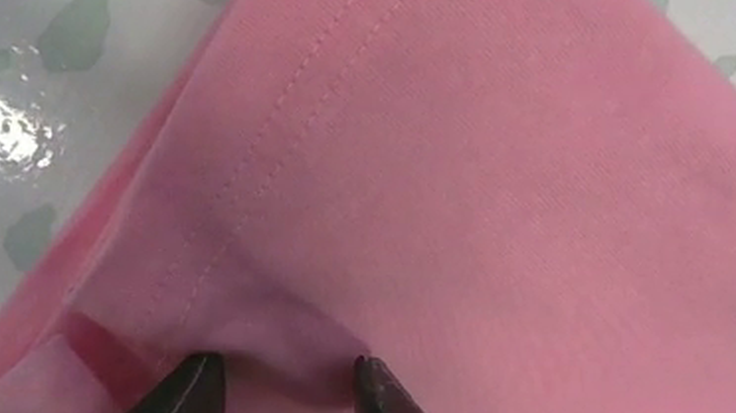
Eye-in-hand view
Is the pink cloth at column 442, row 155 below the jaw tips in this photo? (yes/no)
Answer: no
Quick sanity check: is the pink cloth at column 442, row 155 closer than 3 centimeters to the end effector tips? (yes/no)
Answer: no
